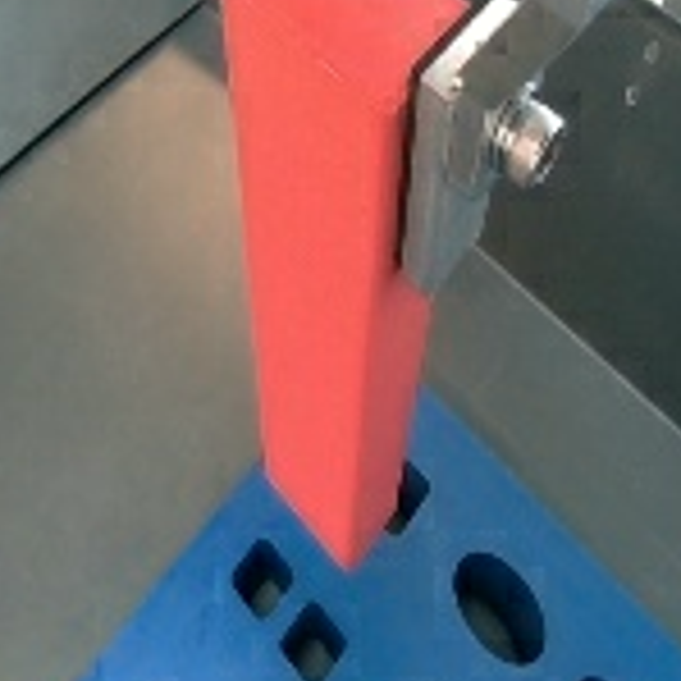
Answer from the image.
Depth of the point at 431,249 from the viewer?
12.4 cm
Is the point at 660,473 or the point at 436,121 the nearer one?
the point at 436,121
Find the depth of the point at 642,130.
36.6 cm
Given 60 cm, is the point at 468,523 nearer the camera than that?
yep
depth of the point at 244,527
34.0 cm
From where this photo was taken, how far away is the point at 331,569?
33.2 cm
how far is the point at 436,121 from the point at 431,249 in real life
2.2 cm
